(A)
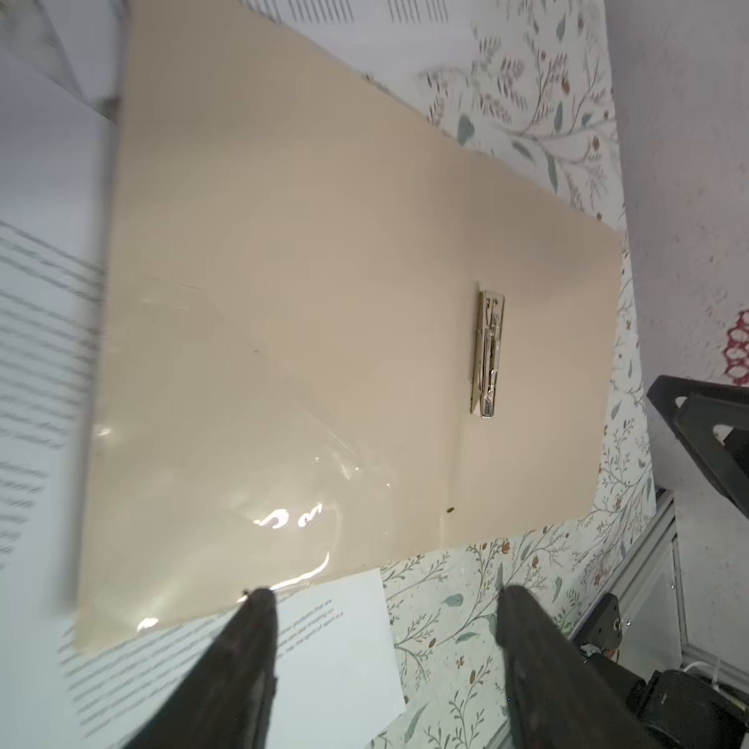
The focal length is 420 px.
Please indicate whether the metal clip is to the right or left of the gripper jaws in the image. right
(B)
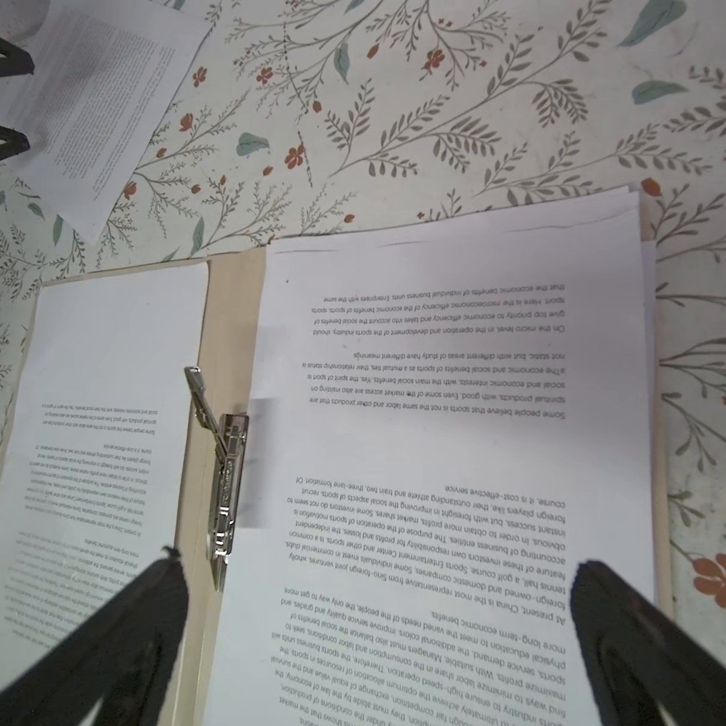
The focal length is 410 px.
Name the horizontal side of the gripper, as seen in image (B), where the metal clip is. left
